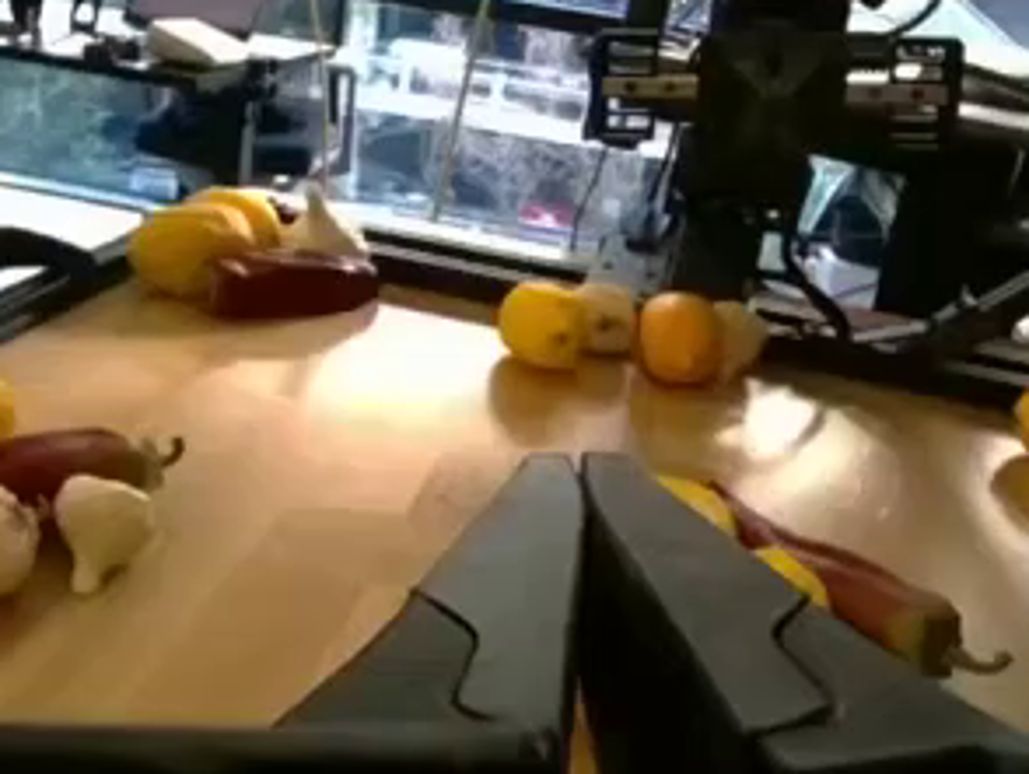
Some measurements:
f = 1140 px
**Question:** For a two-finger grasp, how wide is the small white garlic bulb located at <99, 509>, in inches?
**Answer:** Just about 1.2 inches.

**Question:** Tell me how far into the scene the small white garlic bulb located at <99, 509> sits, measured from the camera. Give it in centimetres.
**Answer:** It's roughly 40.5 centimetres from the lens.

